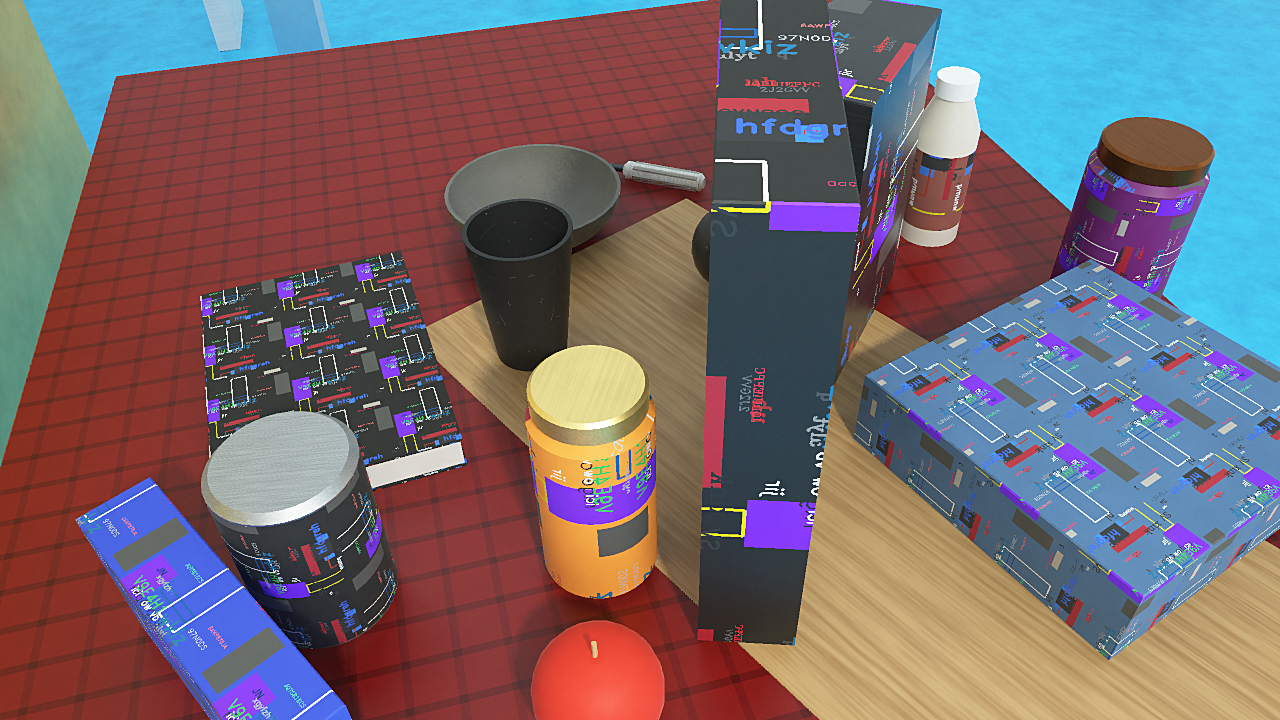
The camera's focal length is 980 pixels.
Work out how far the bowl at (539, 179) is from the camera's viewpoint. Use cm. Round it. Tell me briefly. 84 cm from the camera.
the depth at the cup at (524, 283)? Use cm. Round it. Tell me briefly. Close to 62 cm.
What is the Euclidean distance between the cup at (524, 283) and the bowl at (539, 179)? Use cm. Round it. Tell me briefly. Around 24 cm.
Please estimate how far the surface at (1232, 490) lies from the box at (1088, 447). Use cm. Round it. Tell me briefly. Around 7 cm, point to point.
I'm checking: the box at (1088, 447) further than 22 cm from the camera? (yes/no) Yes.
